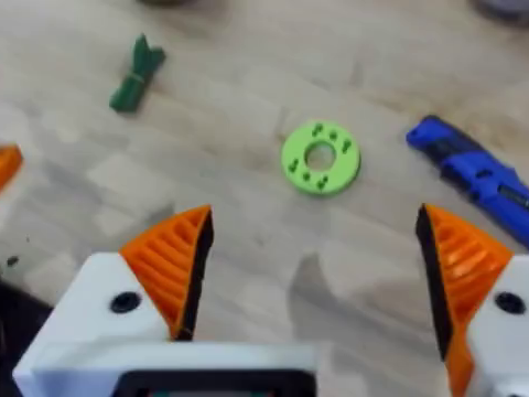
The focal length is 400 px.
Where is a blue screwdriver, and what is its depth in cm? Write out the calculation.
Pixel: (490, 188)
Endpoints: (484, 212), (516, 174)
Size in the image = sqrt((516 - 484)^2 + (212 - 174)^2) = 50 px
Physical size: about 5.0 cm
Depth = focal length * physical size / size in the image = 400 * 5.0 / 50 = 40.0 cm
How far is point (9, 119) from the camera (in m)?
0.53
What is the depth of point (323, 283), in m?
0.45
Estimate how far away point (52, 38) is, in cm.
55.5
